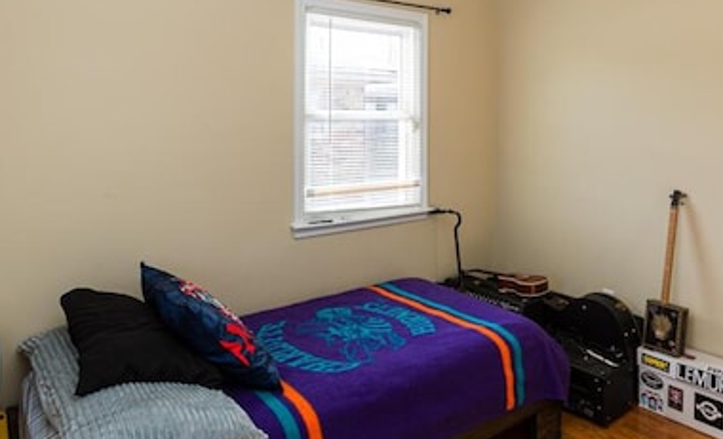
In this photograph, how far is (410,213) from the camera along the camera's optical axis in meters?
3.56

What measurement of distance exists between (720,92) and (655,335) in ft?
4.44

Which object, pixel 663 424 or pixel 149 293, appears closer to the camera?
pixel 149 293

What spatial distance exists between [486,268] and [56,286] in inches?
107

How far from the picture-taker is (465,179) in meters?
3.84

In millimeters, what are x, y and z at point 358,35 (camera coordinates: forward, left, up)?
(3241, 12, 1104)

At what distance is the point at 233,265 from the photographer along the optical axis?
2928mm

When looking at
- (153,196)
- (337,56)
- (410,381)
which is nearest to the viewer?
(410,381)

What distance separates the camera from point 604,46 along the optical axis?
324 centimetres

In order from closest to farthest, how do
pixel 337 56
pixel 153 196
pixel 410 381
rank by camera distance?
pixel 410 381, pixel 153 196, pixel 337 56

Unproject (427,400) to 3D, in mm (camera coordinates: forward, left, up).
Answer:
(2241, -264, -702)

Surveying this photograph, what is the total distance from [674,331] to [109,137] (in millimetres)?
2988

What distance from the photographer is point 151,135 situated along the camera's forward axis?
2.61 metres

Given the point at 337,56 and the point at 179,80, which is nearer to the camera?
the point at 179,80

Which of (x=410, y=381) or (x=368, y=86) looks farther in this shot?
(x=368, y=86)

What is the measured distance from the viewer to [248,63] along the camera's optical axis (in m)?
2.85

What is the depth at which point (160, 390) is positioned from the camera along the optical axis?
1.81 metres

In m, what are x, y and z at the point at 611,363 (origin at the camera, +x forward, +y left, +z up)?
(2.99, -1.35, -0.77)

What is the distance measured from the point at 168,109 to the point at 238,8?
0.63 m

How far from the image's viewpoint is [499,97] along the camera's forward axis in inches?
155

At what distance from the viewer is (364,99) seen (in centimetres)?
331

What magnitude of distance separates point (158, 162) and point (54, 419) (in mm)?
1227

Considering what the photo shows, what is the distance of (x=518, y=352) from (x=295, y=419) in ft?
3.74
